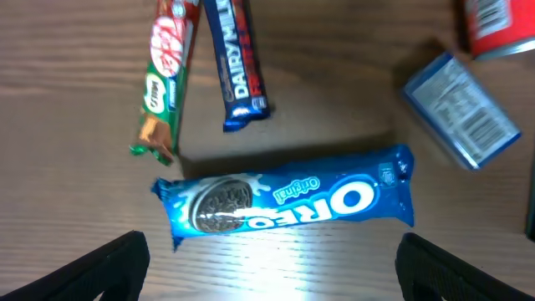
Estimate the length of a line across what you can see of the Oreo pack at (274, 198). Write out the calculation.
True size ≈ 17.0 cm
Endpoints: (165, 210), (410, 184)
Apparent size = √((410 - 165)² + (210 - 184)²) = 246 px
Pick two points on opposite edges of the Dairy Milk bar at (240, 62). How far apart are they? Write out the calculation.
True size ≈ 2.9 cm
Endpoints: (217, 66), (256, 60)
Apparent size = √((256 - 217)² + (66 - 60)²) = 39 px
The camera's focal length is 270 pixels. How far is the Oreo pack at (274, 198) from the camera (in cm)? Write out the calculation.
Distance = focal length × true size / apparent size = 270 × 17.0 / 246 = 18.7 cm
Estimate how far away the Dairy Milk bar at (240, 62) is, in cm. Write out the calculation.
Distance = focal length × true size / apparent size = 270 × 2.9 / 39 = 20.1 cm
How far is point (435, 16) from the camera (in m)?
0.20
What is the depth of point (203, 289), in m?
0.24
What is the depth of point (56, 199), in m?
0.25
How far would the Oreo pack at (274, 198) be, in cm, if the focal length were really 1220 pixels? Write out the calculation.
Distance = focal length × true size / apparent size = 1220 × 17.0 / 246 = 84.3 cm
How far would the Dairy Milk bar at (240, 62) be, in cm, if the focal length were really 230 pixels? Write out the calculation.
Distance = focal length × true size / apparent size = 230 × 2.9 / 39 = 17.1 cm
